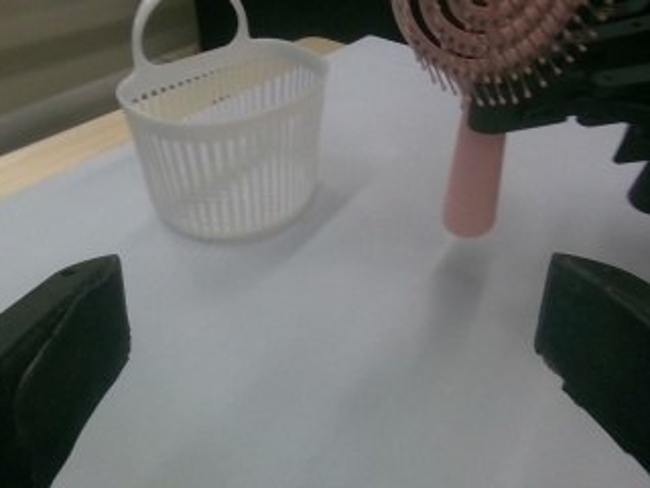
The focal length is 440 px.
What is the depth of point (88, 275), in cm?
7.8
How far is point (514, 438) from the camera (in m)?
0.204
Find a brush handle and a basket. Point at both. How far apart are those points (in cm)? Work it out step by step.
Brush handle: pixel (474, 177), depth ≈ 22.0 cm
Basket: pixel (226, 143), depth ≈ 23.8 cm
Gap in the image plane ≈ 12.8 cm
Depth gap = 23.8 − 22.0 = 1.8 cm
Straight-line distance = √(gap in the image plane² + depth gap²) = √(12.8² + 1.8²) = 12.9 cm
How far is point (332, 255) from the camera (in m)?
0.291
